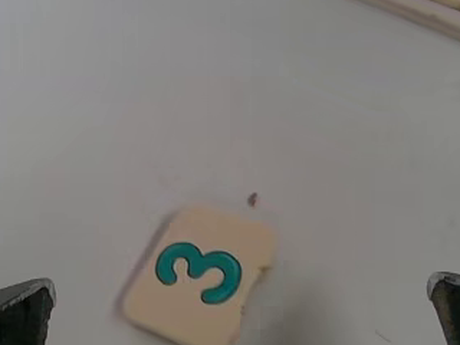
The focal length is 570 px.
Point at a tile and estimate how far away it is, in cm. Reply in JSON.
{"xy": [186, 295], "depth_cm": 13.1}
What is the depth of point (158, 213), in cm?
15.1
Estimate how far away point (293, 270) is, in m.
0.140
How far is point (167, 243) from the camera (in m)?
0.139
